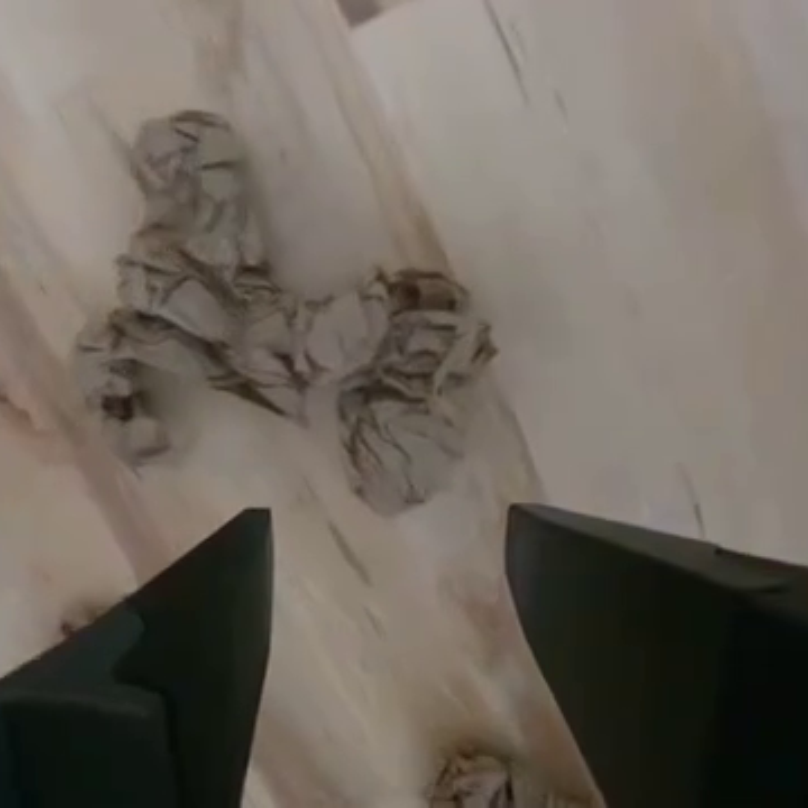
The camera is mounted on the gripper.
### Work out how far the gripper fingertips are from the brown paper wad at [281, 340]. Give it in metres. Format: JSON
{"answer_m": 0.109}

